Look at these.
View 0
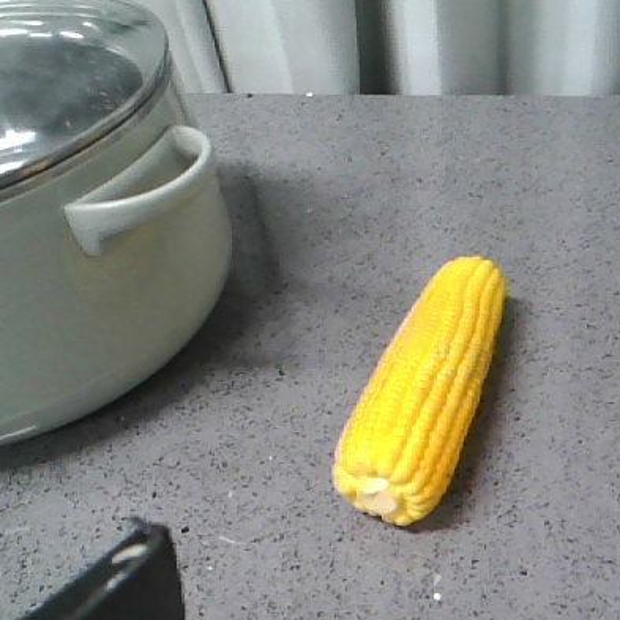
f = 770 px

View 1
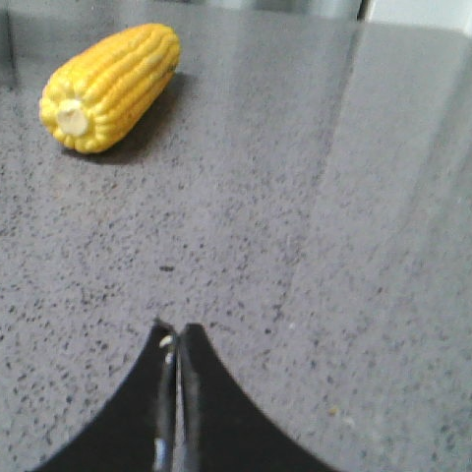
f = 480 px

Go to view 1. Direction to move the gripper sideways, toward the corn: left.
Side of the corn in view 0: right.
